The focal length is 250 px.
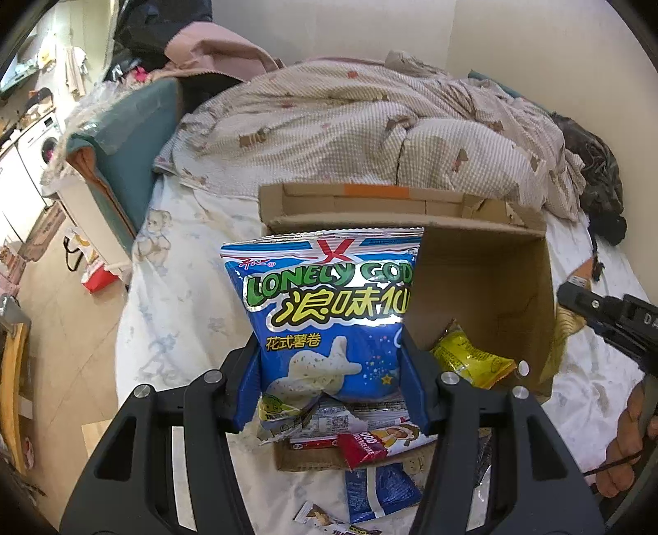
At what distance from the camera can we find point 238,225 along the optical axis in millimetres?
388

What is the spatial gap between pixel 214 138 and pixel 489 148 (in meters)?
0.570

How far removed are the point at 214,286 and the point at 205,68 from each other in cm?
69.7

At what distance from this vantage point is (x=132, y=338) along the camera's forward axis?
259 millimetres

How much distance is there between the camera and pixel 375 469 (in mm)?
172

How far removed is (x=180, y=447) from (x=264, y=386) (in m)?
0.222

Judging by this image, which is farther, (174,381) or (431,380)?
(174,381)

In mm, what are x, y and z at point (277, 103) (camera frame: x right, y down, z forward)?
(-122, -366, 489)

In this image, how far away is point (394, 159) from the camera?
429 millimetres

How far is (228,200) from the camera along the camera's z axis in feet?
1.377

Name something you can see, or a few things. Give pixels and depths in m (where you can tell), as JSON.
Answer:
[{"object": "blue packet", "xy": [378, 489]}, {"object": "cardboard box", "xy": [485, 287], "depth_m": 0.286}, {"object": "red packet", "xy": [362, 446], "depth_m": 0.148}, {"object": "yellow packet", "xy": [469, 362], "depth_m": 0.196}]

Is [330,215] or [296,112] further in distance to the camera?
[296,112]

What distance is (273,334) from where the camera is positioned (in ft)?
0.304

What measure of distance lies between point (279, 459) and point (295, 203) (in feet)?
0.980

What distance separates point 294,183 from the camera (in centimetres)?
33.5

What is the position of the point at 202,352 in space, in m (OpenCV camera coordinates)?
(-0.151, 0.104, 0.258)

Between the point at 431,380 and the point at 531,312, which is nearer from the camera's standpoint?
the point at 431,380

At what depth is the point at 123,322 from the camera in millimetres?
284
